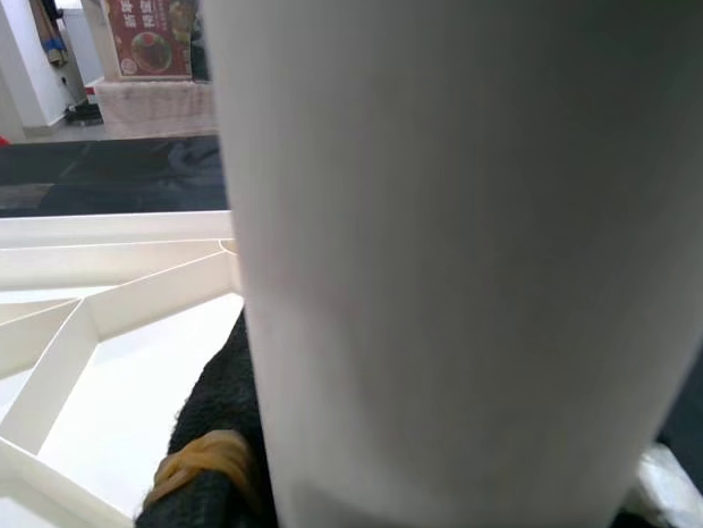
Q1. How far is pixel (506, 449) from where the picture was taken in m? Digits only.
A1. 0.060

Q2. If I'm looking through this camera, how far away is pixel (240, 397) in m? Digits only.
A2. 0.075

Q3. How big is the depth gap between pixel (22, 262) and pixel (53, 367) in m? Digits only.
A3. 0.091

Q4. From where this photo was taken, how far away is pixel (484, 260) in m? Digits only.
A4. 0.050

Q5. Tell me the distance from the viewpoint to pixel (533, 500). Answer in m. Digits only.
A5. 0.065

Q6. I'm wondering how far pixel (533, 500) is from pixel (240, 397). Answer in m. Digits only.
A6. 0.046

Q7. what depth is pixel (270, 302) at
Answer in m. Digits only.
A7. 0.063

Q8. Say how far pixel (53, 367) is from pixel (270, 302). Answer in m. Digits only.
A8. 0.207

